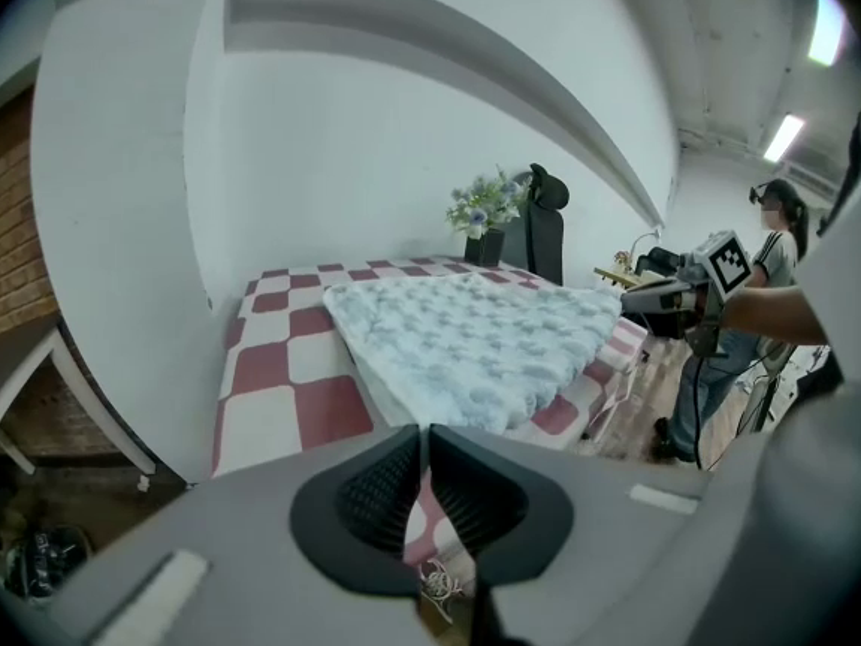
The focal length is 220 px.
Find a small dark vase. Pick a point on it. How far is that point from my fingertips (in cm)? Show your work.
Where the fingertips would meet: pixel (435, 418), depth ≈ 11.0 cm
Small dark vase: pixel (483, 250), depth ≈ 67.2 cm
Ahead = object depth - fingertip depth = 67.2 - 11.0 = 56.2 cm
Right of the fingertips ≈ 19.0 cm
Down from the fingertips ≈ -25.3 cm
Straight-line distance = √(ahead² + right² + down²) = √(56.2² + 19.0² + (-25.3)²) = 64.5 cm
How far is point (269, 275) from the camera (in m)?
0.47
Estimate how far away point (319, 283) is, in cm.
45.9
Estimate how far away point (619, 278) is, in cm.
113.8
